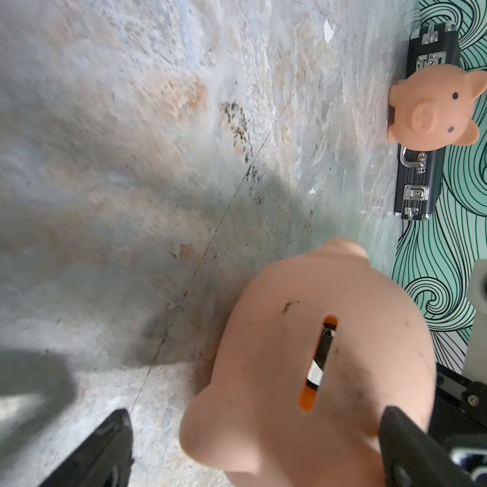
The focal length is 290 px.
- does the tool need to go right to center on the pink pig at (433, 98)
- Yes.
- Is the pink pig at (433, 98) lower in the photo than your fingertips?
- No.
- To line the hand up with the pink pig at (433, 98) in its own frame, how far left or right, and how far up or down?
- Right 23.3 cm; up 8.5 cm.
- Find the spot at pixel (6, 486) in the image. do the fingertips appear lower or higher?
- Higher.
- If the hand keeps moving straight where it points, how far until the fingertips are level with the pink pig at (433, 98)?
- 35.4 cm.
